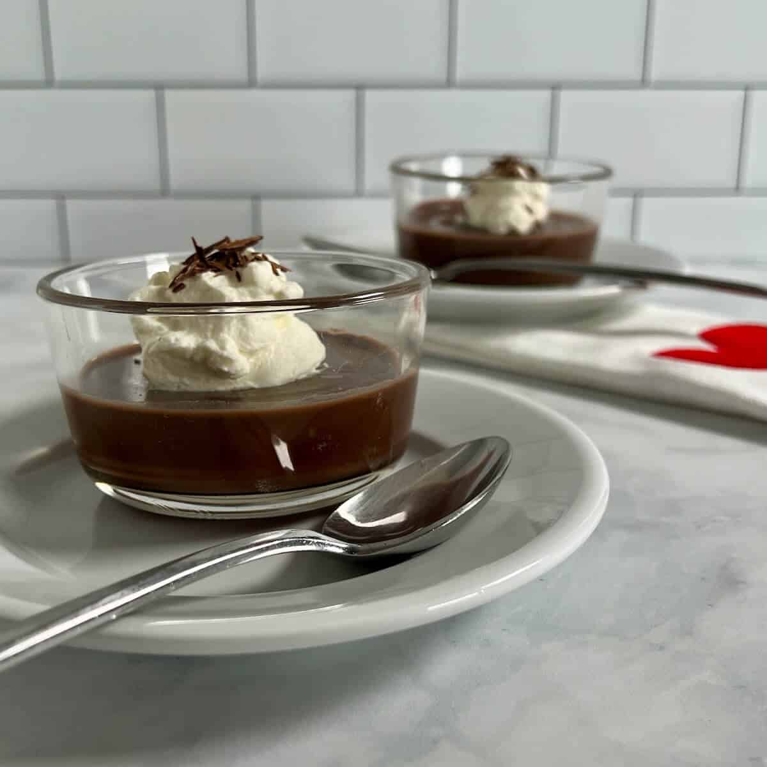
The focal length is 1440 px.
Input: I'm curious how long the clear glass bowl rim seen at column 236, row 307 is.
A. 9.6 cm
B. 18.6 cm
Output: A
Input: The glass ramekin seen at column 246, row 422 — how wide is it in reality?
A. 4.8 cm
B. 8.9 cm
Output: B
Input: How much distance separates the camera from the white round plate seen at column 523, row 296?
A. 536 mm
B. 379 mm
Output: A
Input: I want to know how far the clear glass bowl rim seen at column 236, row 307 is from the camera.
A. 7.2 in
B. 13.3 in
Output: B
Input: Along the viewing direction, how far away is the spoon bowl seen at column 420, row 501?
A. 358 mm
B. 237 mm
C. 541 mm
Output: A
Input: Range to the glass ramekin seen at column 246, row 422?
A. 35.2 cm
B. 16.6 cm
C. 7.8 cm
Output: A
